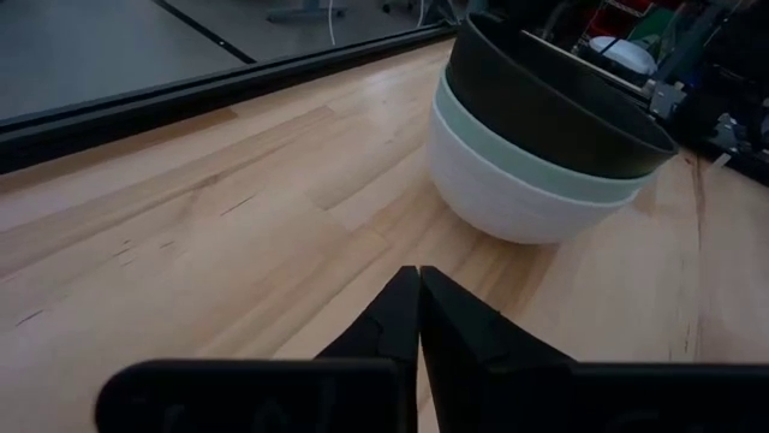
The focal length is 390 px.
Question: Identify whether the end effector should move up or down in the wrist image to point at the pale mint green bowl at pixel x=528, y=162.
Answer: up

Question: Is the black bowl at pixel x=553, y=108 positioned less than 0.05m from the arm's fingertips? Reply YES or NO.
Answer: NO.

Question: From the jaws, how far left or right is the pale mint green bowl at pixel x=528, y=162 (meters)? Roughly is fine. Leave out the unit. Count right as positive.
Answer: +0.06

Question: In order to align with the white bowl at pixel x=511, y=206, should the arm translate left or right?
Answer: right

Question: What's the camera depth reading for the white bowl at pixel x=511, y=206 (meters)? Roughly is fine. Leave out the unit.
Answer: 0.22

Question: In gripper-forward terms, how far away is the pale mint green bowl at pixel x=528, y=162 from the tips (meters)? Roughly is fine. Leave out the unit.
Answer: 0.10

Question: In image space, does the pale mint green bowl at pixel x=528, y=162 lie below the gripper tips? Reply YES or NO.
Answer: NO.

